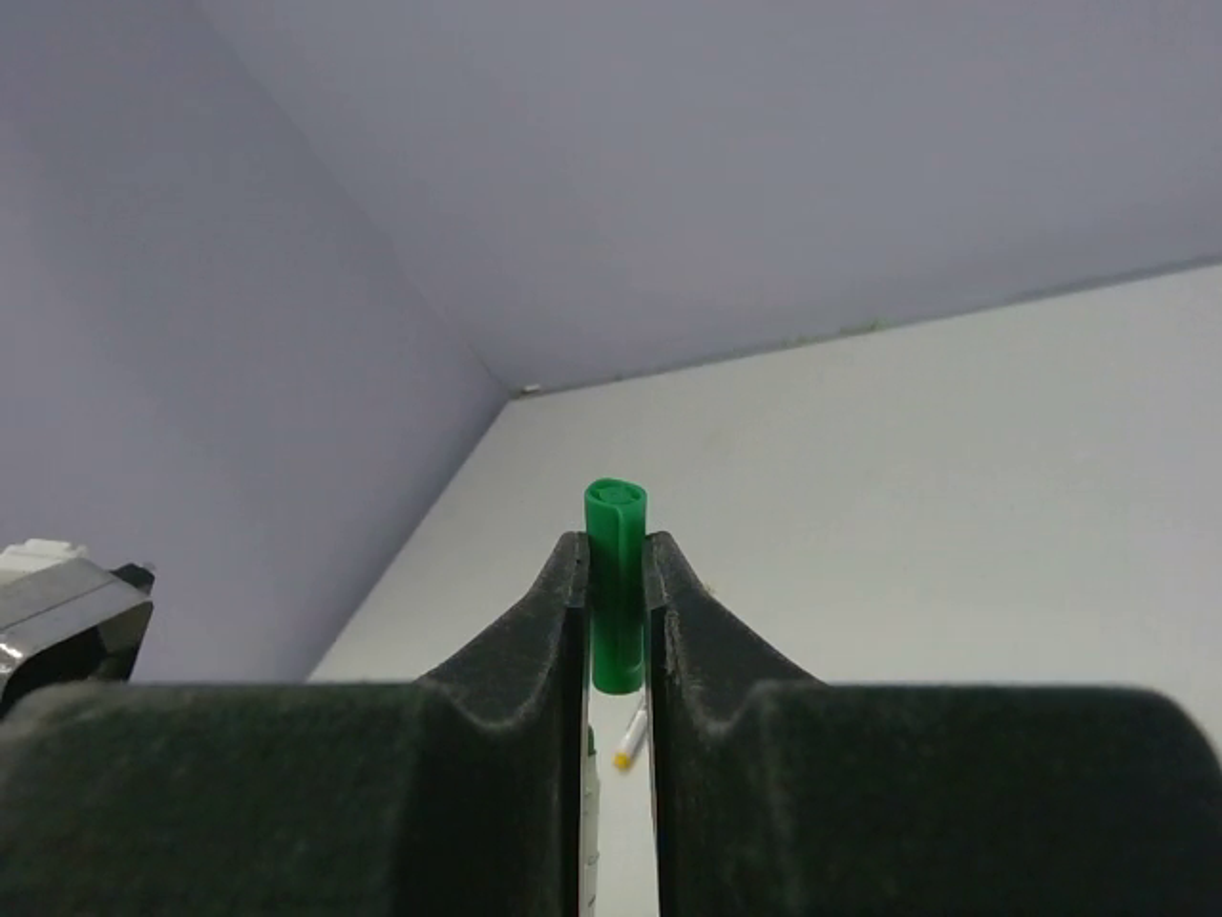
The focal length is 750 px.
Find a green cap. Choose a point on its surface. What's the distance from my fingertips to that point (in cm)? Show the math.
Where the fingertips would meet: at (618, 548), depth ~ 15.0 cm
Green cap: at (615, 574), depth ~ 14.1 cm
Forward = object depth - fingertip depth = 14.1 - 15.0 = -0.9 cm
Right of the fingertips ~ 0.0 cm
Down from the fingertips ~ 0.4 cm
Straight-line distance = sqrt(forward**2 + right**2 + down**2) = sqrt((-0.9)**2 + 0.0**2 + 0.4**2) = 1.0 cm
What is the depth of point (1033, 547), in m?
0.43
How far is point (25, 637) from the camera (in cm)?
16.4
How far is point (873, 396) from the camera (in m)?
0.60
